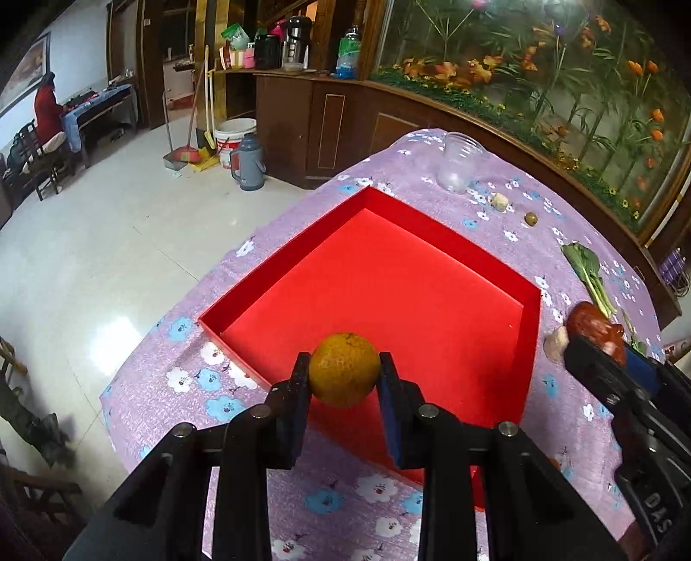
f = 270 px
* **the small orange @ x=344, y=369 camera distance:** 9.8 cm
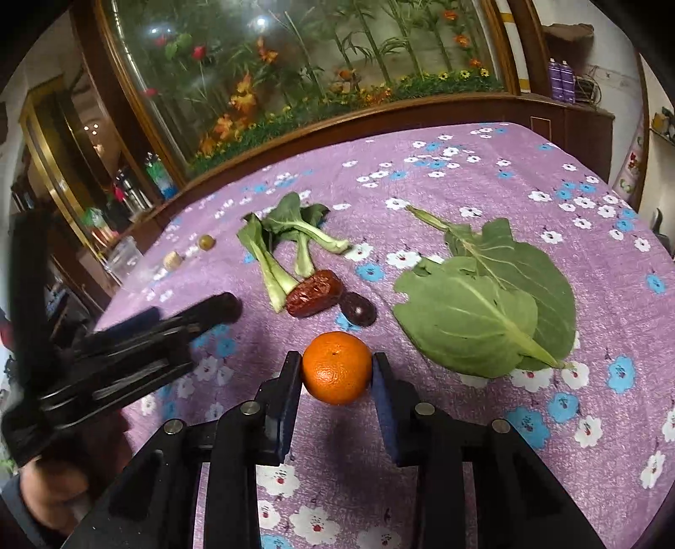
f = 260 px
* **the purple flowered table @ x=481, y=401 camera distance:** 11.1 cm
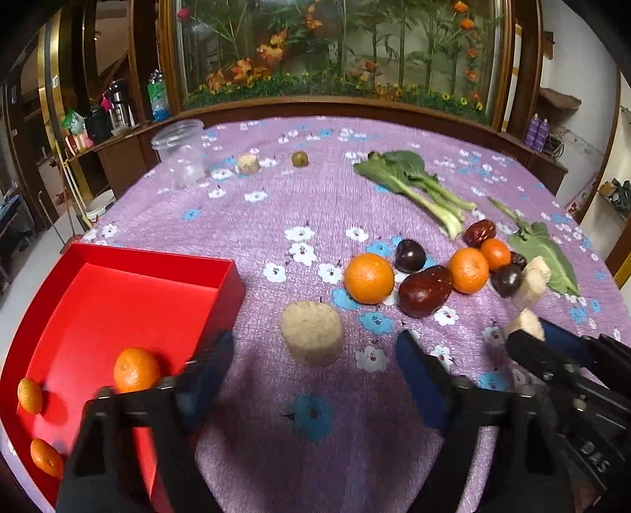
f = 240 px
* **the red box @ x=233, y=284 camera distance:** 15.3 cm
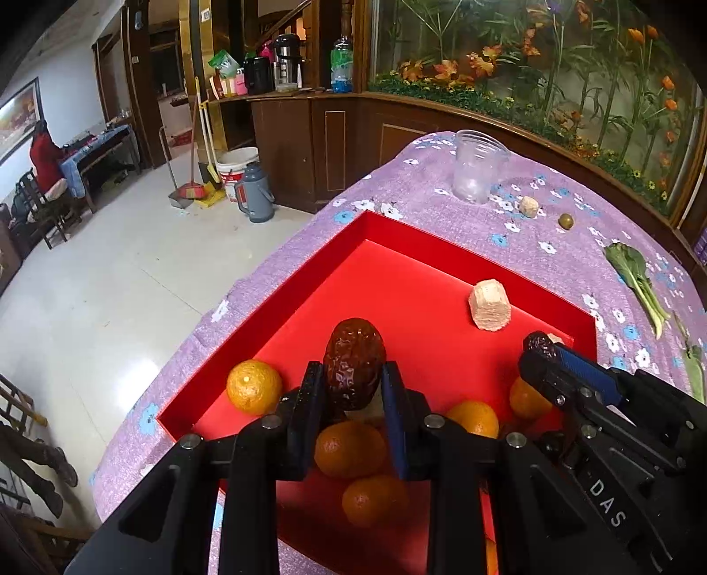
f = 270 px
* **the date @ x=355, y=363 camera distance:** 11.2 cm
